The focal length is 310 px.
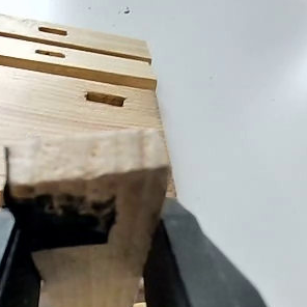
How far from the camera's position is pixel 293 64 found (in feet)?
1.609

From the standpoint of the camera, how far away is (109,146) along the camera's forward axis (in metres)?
0.066

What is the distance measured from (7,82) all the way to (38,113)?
4.4 centimetres

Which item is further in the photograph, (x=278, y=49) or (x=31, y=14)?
(x=278, y=49)

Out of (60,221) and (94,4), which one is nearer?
(60,221)

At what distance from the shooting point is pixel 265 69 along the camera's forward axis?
457 mm

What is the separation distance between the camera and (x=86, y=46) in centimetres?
32.6

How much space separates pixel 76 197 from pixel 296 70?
1.574ft

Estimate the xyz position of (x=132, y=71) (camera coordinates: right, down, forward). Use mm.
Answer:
(-22, -81, 320)

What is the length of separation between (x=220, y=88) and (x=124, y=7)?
18.2 centimetres

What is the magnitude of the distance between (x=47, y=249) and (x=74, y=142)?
0.027 metres

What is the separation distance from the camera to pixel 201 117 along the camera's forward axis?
1.129ft

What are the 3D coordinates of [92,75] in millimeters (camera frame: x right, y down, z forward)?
(-59, -75, 304)

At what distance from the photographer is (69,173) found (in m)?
0.062

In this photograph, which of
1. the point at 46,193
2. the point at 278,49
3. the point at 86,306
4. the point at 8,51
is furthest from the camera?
the point at 278,49

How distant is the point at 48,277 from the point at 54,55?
0.268 metres

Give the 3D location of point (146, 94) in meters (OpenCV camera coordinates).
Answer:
(-0.007, -0.054, 0.300)

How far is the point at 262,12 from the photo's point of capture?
58.5 cm

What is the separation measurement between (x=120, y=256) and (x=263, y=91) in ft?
1.239

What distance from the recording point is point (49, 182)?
6.0 centimetres

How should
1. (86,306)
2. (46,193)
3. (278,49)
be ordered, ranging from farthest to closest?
1. (278,49)
2. (86,306)
3. (46,193)

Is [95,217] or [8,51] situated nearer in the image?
[95,217]

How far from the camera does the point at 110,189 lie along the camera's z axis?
0.064m
